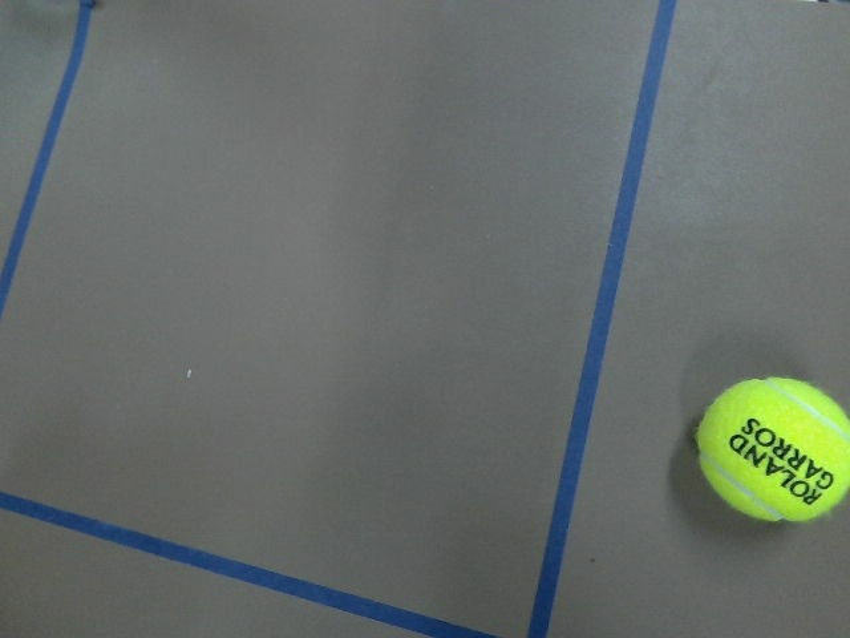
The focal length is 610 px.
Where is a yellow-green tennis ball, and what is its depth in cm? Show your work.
Location: (772, 437)
Edge pixels: (772, 378), (772, 520)
Apparent size = 520 − 378 = 142 px
Real size ≈ 6.6 cm
Distance from the camera = focal length × real size ÷ apparent size = 610 × 6.6 ÷ 142 = 28.4 cm
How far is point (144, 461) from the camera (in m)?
0.389
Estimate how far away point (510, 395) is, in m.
0.358
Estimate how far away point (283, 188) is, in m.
0.403
